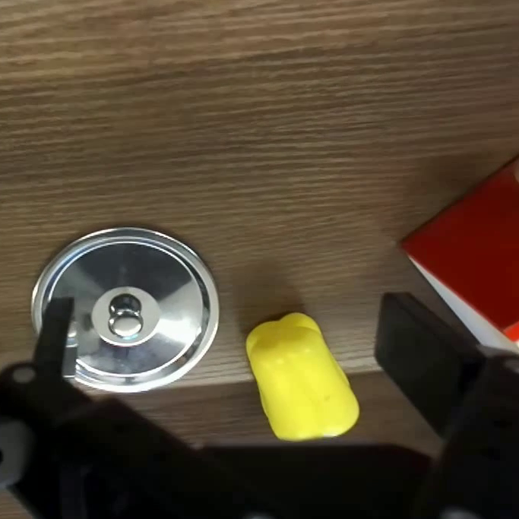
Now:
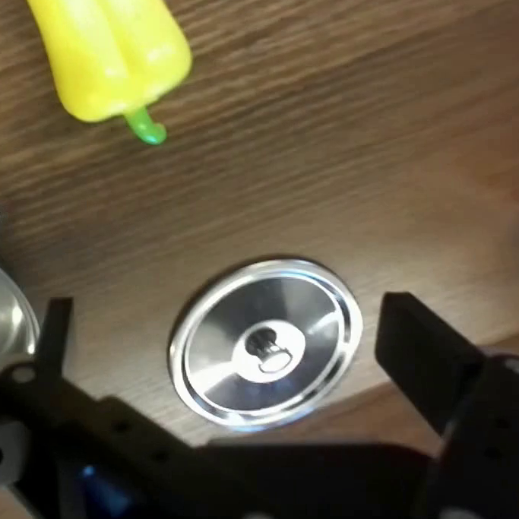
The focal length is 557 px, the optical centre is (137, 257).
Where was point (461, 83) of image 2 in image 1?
[345, 106]
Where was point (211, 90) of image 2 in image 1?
[107, 51]
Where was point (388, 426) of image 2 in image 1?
[236, 429]
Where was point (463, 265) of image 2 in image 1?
[329, 287]
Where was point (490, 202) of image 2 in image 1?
[362, 231]
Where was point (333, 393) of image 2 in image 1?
[185, 379]
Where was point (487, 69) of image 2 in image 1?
[371, 99]
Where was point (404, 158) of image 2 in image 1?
[282, 164]
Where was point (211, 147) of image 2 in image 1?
[100, 104]
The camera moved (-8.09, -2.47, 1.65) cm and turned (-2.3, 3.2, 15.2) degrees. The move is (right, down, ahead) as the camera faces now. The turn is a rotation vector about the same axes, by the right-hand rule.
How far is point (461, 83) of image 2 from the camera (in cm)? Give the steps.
Same point in image 1: (345, 106)
Lens distortion: small
Without the rotation = (345, 106) rotated by (2.3, -3.2, -15.2) degrees = (264, 39)
Disparity in x = 264 - 461 = -197 px
Pixels from centre = 264 - 137 = 127 px
Depth = (focal length * move right - pixels from centre * move ahead) / disparity = (557 * (-8.09) - 127 * 1.65) / (-197) = (-4506.13 - 209.55) / (-197) = -4715.68 / (-197) = 23.9 cm
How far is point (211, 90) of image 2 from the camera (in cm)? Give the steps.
Same point in image 1: (107, 51)
Lens distortion: small
Without the rotation = (107, 51) rotated by (2.3, -3.2, -15.2) degrees = (18, 43)
Disparity in x = 18 - 211 = -193 px
Pixels from centre = 18 - 137 = -119 px
Depth = (focal length * move right - pixels from centre * move ahead) / disparity = (557 * (-8.09) - (-119) * 1.65) / (-193) = (-4506.13 - (-196.35)) / (-193) = -4309.78 / (-193) = 22.3 cm
